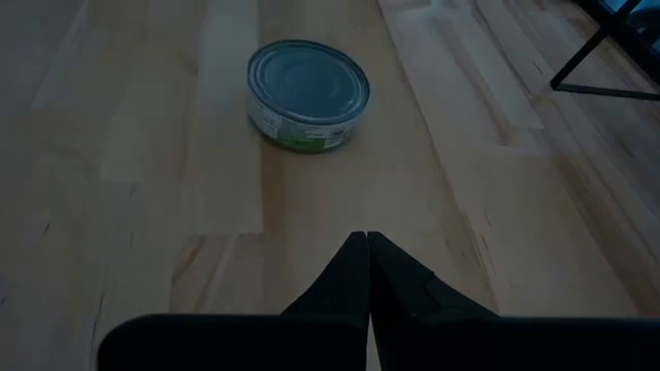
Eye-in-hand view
Judging by depth only, is the point at (124,154) nearer to the viewer than the point at (228,283)? no
What's the camera depth reading for the point at (50,305)? around 14.8 cm
Looking at this photo, is the point at (59,154) or the point at (485,142) farther from where the picture was taken? the point at (485,142)
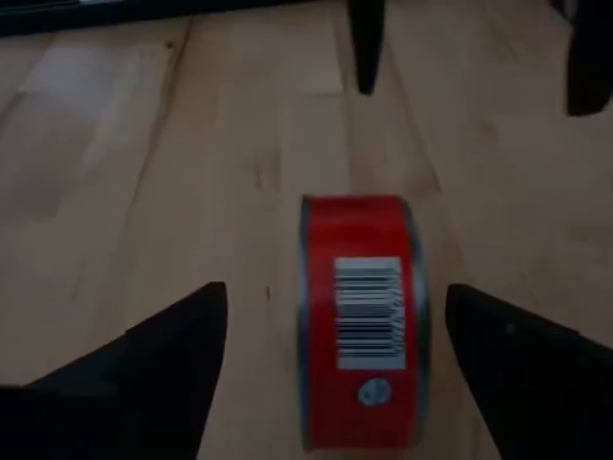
Judging by depth only, is the point at (262,74) nearer to the viewer than the point at (150,148)? no
What's the camera depth reading for the point at (498,68)? around 30.9 cm
Looking at this photo, is the point at (124,142) or the point at (418,42) farther from where the picture was taken? the point at (418,42)
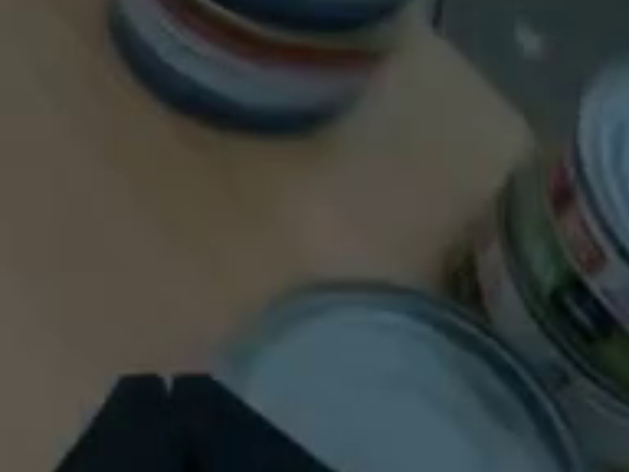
Judging by depth only, is the point at (40,54) nearer to the viewer than the point at (489,467)? no
What's the camera depth reading for the point at (473,293)? around 27.6 cm
Looking at this photo, is the point at (149,408) or the point at (319,99) farther from where the picture was taken? the point at (319,99)
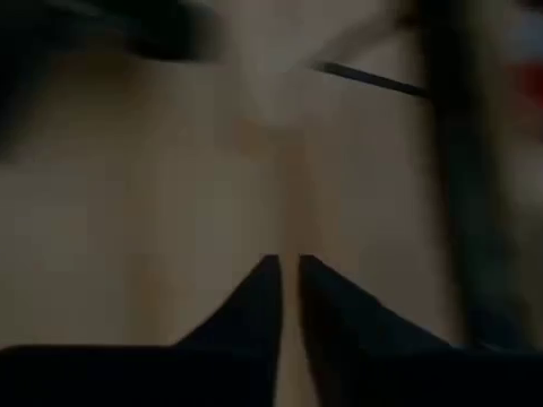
Judging by depth only, is the point at (17,201) nearer to the viewer than the point at (158,213)? yes
What's the camera depth reading for the point at (186,78)? around 26.2 cm
Looking at this photo, is the point at (373,75) or the point at (87,273) farther from where the picture was taken? the point at (373,75)
